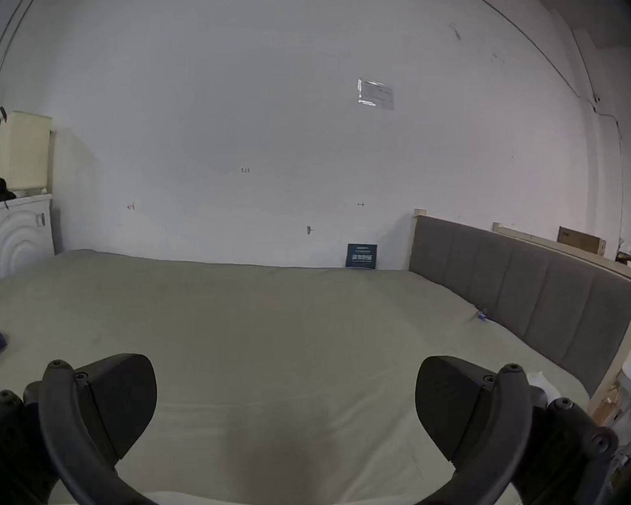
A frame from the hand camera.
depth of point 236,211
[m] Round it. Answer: Around 1.10 meters.
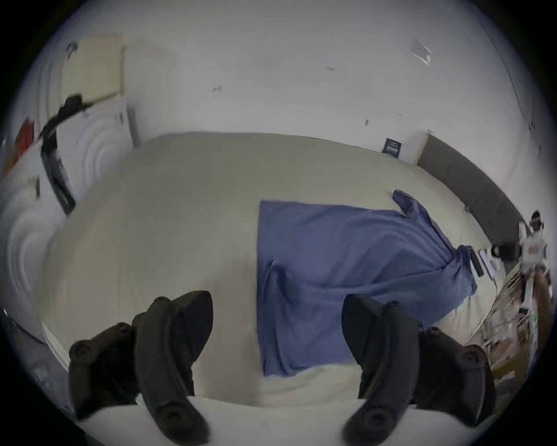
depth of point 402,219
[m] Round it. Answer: Around 0.41 meters.
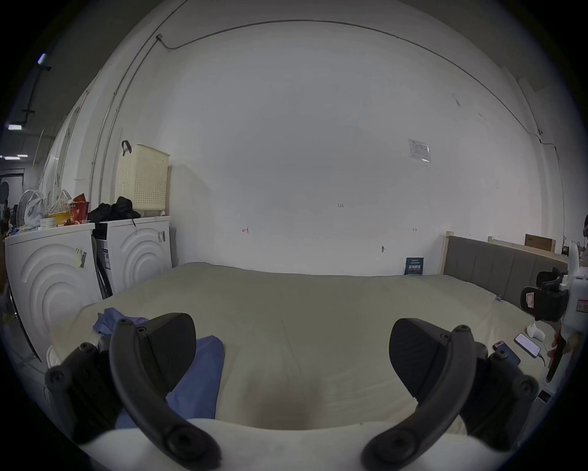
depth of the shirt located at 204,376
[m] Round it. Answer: Around 0.28 meters.
